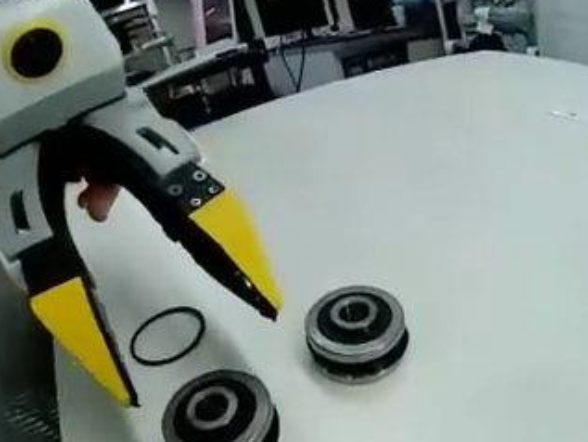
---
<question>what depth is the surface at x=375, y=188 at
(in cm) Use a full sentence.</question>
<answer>The image puts the surface at x=375, y=188 at a depth of 30.1 cm.</answer>
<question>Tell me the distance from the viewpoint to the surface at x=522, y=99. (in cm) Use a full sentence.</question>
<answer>The image puts the surface at x=522, y=99 at a depth of 48.2 cm.</answer>
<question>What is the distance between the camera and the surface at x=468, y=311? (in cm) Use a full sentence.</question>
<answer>From where the picture was taken, the surface at x=468, y=311 is about 17.0 cm away.</answer>
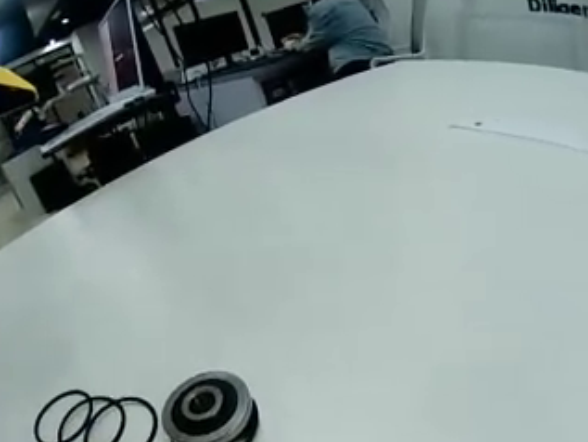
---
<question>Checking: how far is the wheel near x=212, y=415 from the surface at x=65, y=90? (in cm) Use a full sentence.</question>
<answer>The segment joining the wheel near x=212, y=415 and the surface at x=65, y=90 has a length of 434.5 cm.</answer>
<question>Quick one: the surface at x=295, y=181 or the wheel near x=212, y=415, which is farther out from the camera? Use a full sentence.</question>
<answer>Of the wheel near x=212, y=415 and the surface at x=295, y=181, the one sitting further away is the surface at x=295, y=181.</answer>
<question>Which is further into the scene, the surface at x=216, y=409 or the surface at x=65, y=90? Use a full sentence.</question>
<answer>When the surface at x=216, y=409 and the surface at x=65, y=90 are compared by camera distance, the farther is the surface at x=65, y=90.</answer>
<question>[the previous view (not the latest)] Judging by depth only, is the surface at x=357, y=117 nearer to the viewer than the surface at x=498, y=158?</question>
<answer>no</answer>
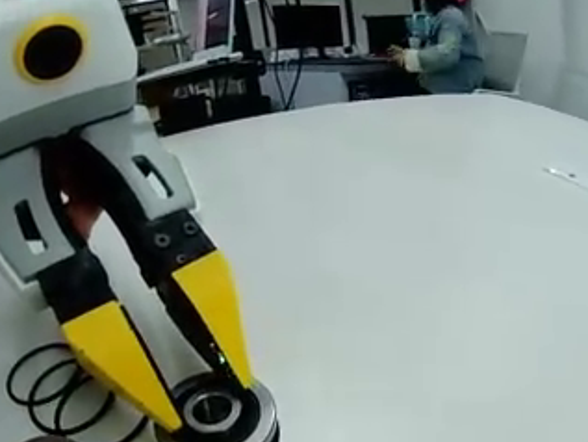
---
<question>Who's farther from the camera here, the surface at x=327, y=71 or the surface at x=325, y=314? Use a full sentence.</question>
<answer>Given the surface at x=327, y=71 and the surface at x=325, y=314, the farther one from the lens is the surface at x=327, y=71.</answer>
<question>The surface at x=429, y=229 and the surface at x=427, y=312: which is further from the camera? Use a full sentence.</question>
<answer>Between the surface at x=427, y=312 and the surface at x=429, y=229, the one that lies farther from the camera is the surface at x=429, y=229.</answer>
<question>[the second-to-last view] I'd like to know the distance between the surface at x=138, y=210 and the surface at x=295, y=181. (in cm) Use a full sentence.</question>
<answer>distance from the surface at x=138, y=210 to the surface at x=295, y=181 is roughly 19.9 cm</answer>
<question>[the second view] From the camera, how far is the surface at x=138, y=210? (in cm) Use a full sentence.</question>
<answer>The camera depth at the surface at x=138, y=210 is 45.6 cm.</answer>
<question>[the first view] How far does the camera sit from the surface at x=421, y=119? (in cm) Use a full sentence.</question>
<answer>The camera is separated from the surface at x=421, y=119 by 44.3 cm.</answer>
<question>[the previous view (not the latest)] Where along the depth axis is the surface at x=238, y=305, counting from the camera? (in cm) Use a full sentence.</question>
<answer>The surface at x=238, y=305 lies at roughly 24.3 cm from the camera.</answer>
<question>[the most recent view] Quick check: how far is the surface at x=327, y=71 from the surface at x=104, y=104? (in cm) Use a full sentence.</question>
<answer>The real-world distance between the surface at x=327, y=71 and the surface at x=104, y=104 is approximately 211.9 cm.</answer>
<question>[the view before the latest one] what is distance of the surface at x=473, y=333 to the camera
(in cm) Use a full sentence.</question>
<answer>The range from the camera to the surface at x=473, y=333 is 18.0 cm.</answer>
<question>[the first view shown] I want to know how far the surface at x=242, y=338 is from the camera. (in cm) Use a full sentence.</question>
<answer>In camera coordinates, the surface at x=242, y=338 has a depth of 18.3 cm.</answer>
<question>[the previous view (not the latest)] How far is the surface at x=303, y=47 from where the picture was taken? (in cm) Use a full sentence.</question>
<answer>The camera is separated from the surface at x=303, y=47 by 206.6 cm.</answer>
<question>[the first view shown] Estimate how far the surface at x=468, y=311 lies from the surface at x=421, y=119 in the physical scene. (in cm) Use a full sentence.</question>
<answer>The real-world distance between the surface at x=421, y=119 and the surface at x=468, y=311 is approximately 32.5 cm.</answer>
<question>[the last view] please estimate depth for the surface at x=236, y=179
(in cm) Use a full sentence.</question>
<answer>The distance between the lens and the surface at x=236, y=179 is 38.0 cm.</answer>
